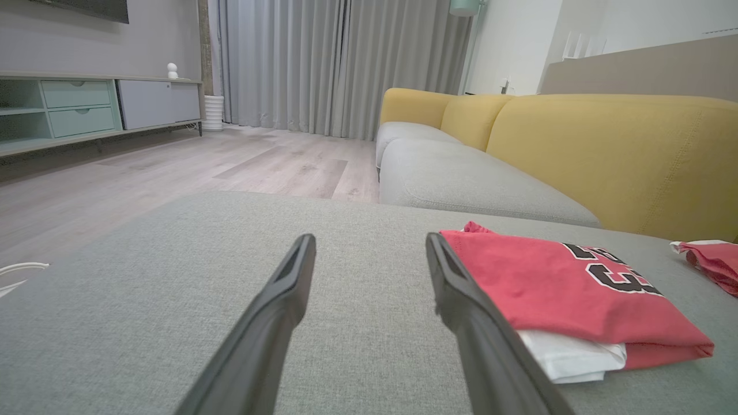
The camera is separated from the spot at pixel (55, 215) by 3 feet.
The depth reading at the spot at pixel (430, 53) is 11 feet.
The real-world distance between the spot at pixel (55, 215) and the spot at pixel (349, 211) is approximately 4 feet.
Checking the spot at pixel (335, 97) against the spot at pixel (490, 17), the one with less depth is the spot at pixel (490, 17).
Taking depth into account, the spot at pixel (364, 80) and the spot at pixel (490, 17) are 5 feet apart.
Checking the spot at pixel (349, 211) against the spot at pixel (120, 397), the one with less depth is the spot at pixel (120, 397).
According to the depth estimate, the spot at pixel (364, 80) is 12 feet from the camera.
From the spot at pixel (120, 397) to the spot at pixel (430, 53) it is 13 feet.
